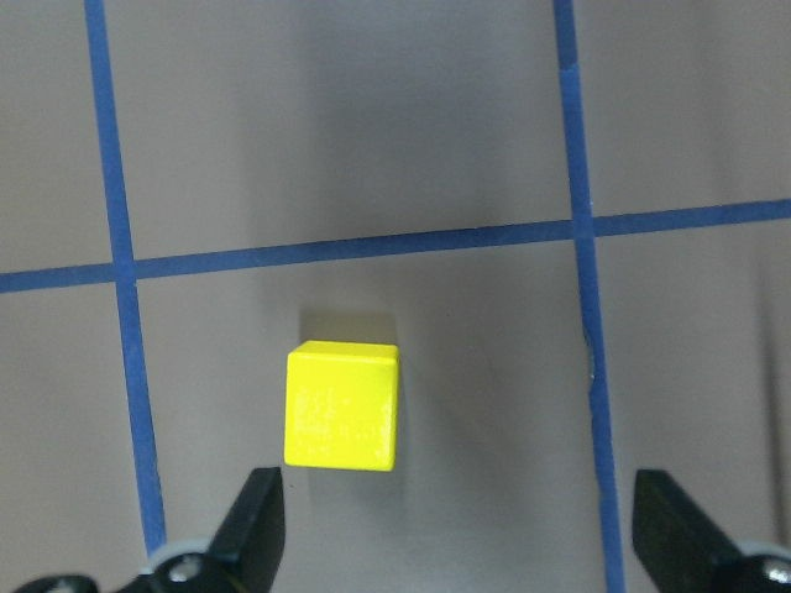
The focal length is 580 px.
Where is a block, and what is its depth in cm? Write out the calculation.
Pixel: (341, 383)
Edges: (285, 403), (395, 407)
Apparent size = √((395 − 285)² + (407 − 403)²) = 110 px
True size ≈ 4.9 cm
Depth = focal length × true size ÷ apparent size = 580 × 4.9 ÷ 110 = 25.8 cm
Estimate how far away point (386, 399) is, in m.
0.259
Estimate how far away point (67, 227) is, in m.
0.306
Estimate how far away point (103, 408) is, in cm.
31.3
